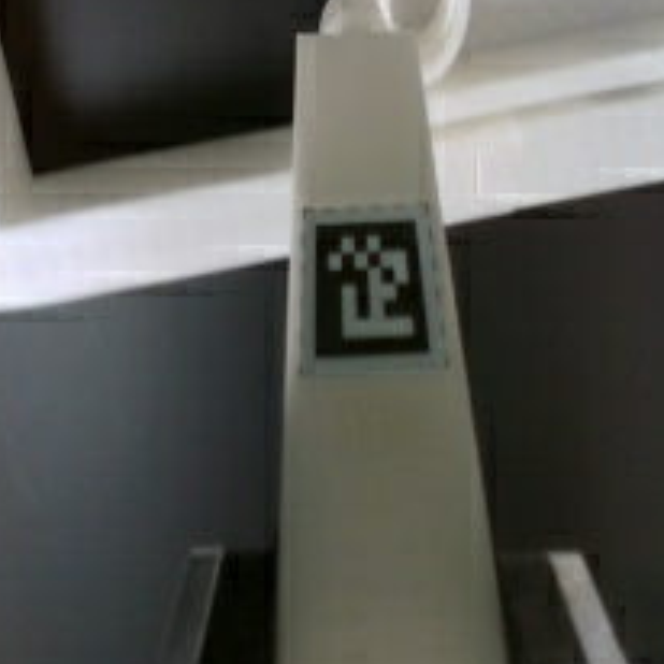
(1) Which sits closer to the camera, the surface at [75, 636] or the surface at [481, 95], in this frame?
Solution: The surface at [481, 95]
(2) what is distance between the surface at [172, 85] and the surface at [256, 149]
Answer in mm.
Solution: Around 39 millimetres
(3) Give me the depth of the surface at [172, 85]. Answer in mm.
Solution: Around 217 millimetres
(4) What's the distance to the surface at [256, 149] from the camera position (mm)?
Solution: Around 214 millimetres
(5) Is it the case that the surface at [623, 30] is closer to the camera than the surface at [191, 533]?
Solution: Yes
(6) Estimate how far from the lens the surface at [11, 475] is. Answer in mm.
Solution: Around 271 millimetres
